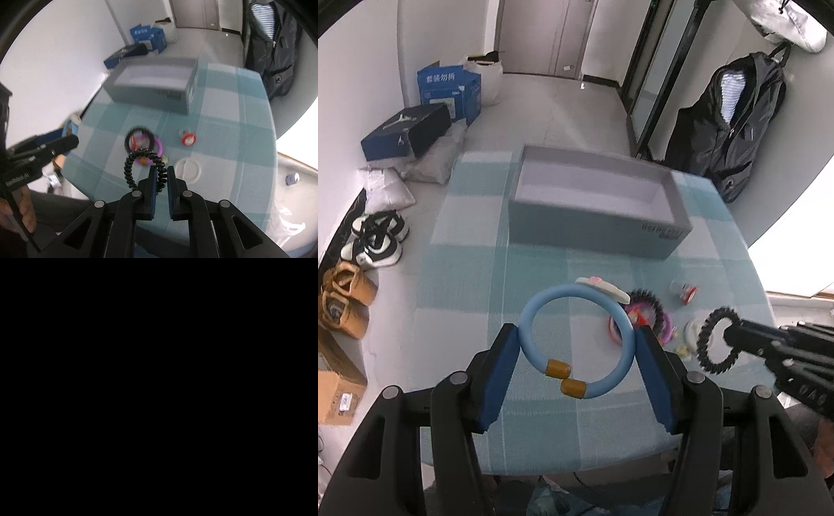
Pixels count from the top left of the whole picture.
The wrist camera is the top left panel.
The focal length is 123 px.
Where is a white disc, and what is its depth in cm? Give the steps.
Pixel: (188, 170)
Endpoints: (175, 163), (200, 176)
Size in pixels = sqrt((200 - 175)^2 + (176 - 163)^2) = 28 px
Physical size ≈ 4.2 cm
Depth = focal length * physical size / size in pixels = 123 * 4.2 / 28 = 18.4 cm
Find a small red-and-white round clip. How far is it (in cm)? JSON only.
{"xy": [189, 139], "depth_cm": 18.2}
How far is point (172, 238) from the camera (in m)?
0.132
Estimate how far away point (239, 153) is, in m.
0.163
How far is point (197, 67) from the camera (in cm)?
20.0
